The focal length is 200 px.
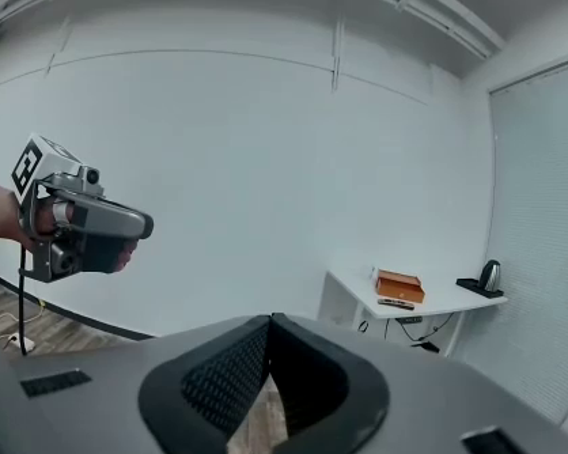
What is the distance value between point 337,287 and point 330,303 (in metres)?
0.13

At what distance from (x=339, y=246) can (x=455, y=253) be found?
119.1 centimetres

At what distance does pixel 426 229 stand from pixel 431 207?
0.588 feet

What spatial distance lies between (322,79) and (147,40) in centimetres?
133.7

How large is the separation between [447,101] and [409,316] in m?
1.87

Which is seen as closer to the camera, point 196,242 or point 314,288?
point 196,242

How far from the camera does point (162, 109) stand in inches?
42.52

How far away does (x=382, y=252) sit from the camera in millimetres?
1426

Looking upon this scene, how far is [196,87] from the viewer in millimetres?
1098

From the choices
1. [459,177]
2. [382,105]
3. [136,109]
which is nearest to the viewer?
[136,109]

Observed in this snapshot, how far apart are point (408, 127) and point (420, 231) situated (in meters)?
0.81

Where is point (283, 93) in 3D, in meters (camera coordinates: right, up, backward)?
(0.005, 0.878, -1.193)

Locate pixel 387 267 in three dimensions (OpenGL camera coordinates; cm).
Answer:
(77.5, -30.3, -144.9)

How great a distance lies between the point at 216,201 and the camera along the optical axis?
1.21 meters

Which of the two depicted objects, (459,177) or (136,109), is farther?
(459,177)

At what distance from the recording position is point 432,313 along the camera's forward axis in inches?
32.93

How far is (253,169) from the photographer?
1222 millimetres

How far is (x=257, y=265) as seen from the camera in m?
1.29

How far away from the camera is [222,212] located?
1.22 m

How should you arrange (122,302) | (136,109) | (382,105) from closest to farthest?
(136,109) < (122,302) < (382,105)

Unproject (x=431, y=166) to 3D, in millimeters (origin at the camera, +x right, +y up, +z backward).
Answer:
(1188, 468, -1424)

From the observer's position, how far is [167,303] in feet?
4.04

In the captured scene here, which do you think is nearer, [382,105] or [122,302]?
[122,302]
